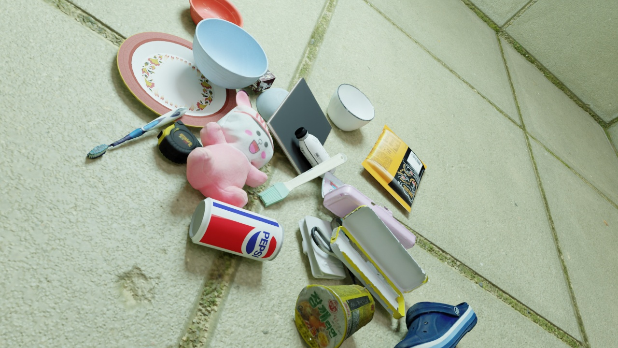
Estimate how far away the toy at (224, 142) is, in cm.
76.2
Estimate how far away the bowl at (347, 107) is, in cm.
107.9
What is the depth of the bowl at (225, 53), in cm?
85.9
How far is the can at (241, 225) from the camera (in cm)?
68.2
